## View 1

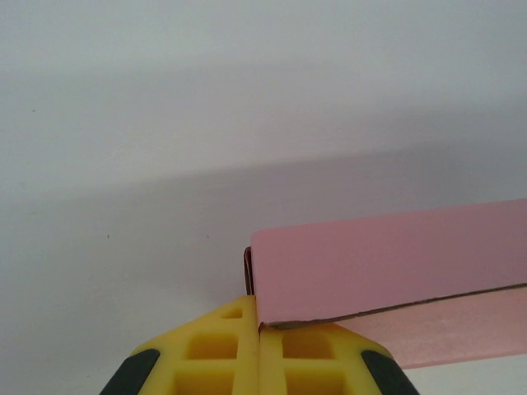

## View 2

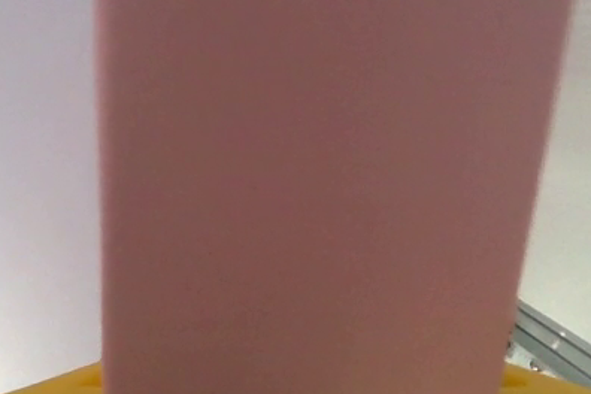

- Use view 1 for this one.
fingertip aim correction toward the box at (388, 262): 3 centimetres right / 2 centimetres up.
